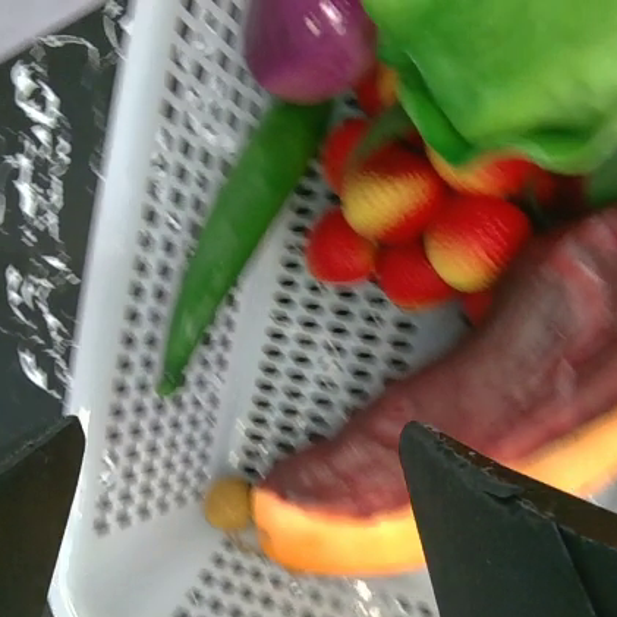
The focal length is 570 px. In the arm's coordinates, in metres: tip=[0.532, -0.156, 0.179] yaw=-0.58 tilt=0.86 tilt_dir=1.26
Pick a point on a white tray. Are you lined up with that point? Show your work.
White tray: pixel (182, 616)
Where the gripper would land if lowered vertically: (329, 383)
Offset right in the picture: about -0.054 m
Offset up in the picture: about -0.101 m
Picture right, in the arm's axes = (cos(yaw), sin(yaw)) = (cos(-0.58), sin(-0.58)) = (0.836, -0.548)
Picture up, in the arm's axes = (-sin(yaw), cos(yaw)) = (0.548, 0.836)
Move = offset right * picture right + offset up * picture up = -0.054 * (0.836, -0.548) + (-0.101) * (0.548, 0.836) = (-0.100, -0.055) m
New position = tip + move = (0.532, -0.156) + (-0.100, -0.055) = (0.432, -0.211) m
Length of the move = sqrt((-0.100)^2 + (-0.055)^2) = 0.114 m
Lined up (within 0.02 m)? 0.114 >= 0.02, so no
